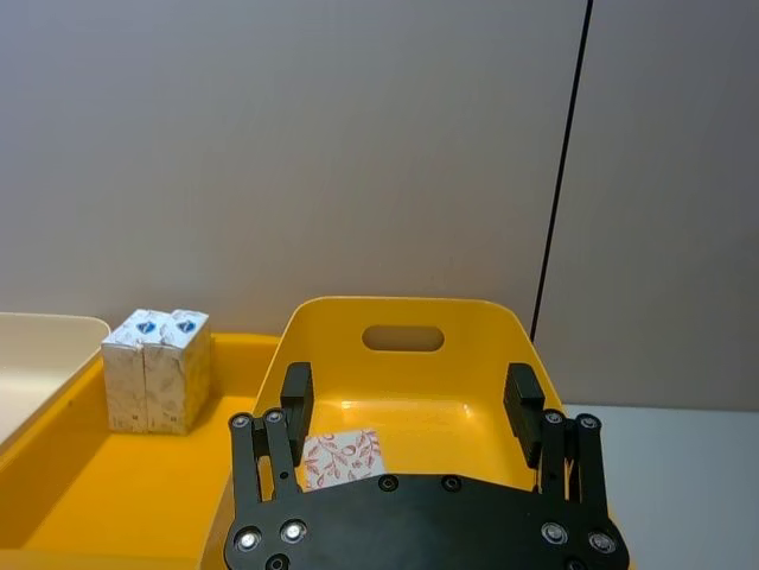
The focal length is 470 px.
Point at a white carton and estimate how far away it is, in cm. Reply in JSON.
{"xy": [178, 361], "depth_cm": 39.4}
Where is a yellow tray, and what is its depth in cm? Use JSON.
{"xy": [93, 498], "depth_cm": 36.9}
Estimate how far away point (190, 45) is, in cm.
36.5
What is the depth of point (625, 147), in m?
0.381
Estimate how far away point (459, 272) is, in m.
0.438
